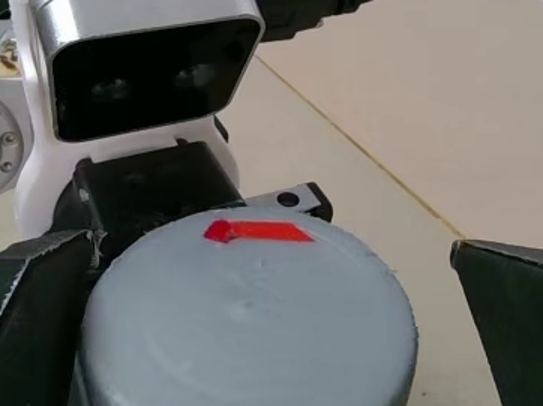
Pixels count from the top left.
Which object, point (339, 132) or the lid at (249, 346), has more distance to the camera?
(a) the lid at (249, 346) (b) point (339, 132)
b
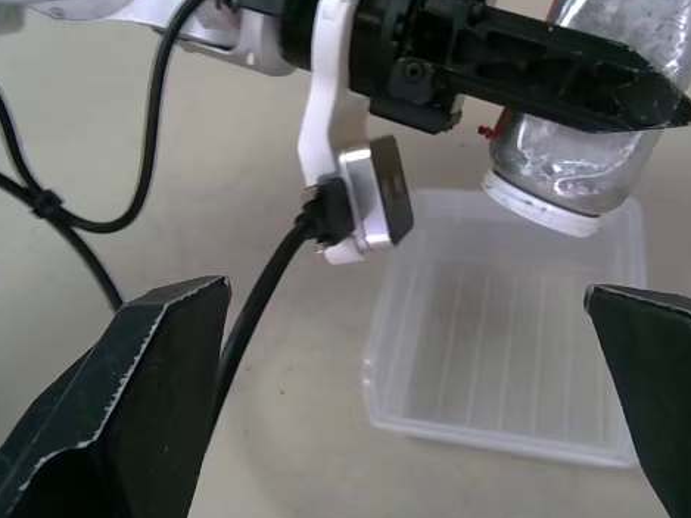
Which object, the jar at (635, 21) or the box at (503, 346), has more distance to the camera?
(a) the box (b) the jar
a
